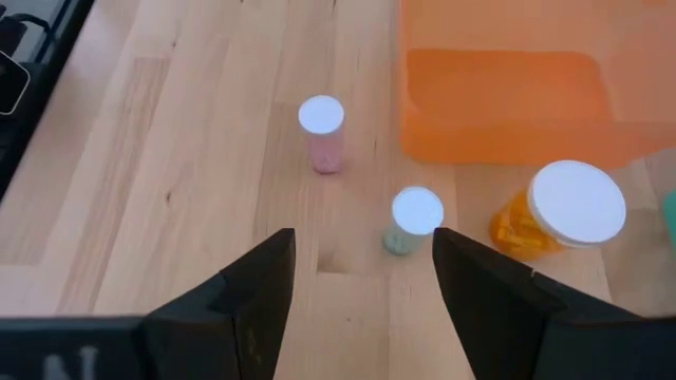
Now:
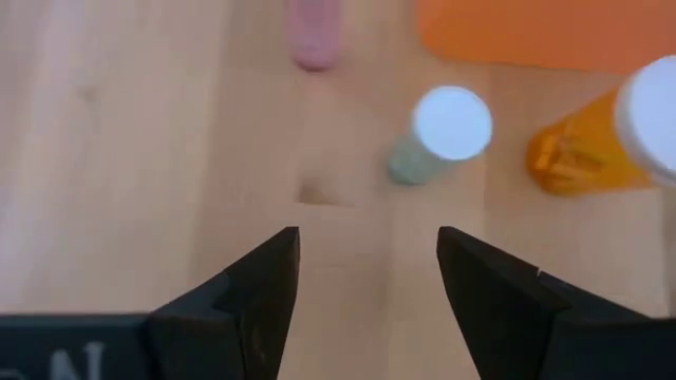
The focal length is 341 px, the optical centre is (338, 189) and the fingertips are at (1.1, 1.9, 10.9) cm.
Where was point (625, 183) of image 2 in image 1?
[550, 247]
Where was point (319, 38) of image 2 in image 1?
[330, 152]
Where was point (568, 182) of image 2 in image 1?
[520, 248]
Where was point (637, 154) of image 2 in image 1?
[545, 227]
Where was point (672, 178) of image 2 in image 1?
[573, 242]
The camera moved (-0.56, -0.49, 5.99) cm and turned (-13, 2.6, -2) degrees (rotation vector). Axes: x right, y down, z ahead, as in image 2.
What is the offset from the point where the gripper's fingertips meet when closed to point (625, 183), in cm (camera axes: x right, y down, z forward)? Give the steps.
Same point in image 1: (550, 247)
Lens distortion: small
Corrected for the turn = (550, 247) rotated by (13, -2.6, 2) degrees = (526, 175)
Shift in x = 526 - 625 = -99 px
Pixels from centre = 526 - 338 = 188 px
Depth = (focal length * move right - pixels from centre * move ahead) / shift = (341 * (-0.56) - 188 * 5.99) / (-99) = (-190.96 - 1126.12) / (-99) = -1317.08 / (-99) = 13.3 cm
Right of the camera = (x - centre x) * depth / focal length = (625 - 338) * 13.3 / 341 = 11.2 cm
Down from the camera = (y - centre y) * depth / focal length = (183 - 189) * 13.3 / 341 = -0.2 cm
Offset = (right, down, depth) - fingertips = (11.2, -0.2, 13.3) - (1.1, 1.9, 10.9) = (10.1, -2.1, 2.4) cm
Between the fingers? no
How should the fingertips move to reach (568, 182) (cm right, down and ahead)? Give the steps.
Same point in image 1: (520, 248)
Lens distortion: small
Corrected for the turn = (520, 248) rotated by (13, -2.6, 2) degrees = (497, 175)
Shift in x = 497 - 568 = -71 px
Pixels from centre = 497 - 338 = 159 px
Depth = (focal length * move right - pixels from centre * move ahead) / shift = (341 * (-0.56) - 159 * 5.99) / (-71) = (-190.96 - 952.41) / (-71) = -1143.37 / (-71) = 16.1 cm
Right of the camera ≈ 11.0 cm
Down from the camera ≈ -0.4 cm
Offset = (right, down, depth) - fingertips = (11.0, -0.4, 16.1) - (1.1, 1.9, 10.9) = (9.9, -2.3, 5.2) cm
Between the fingers? no
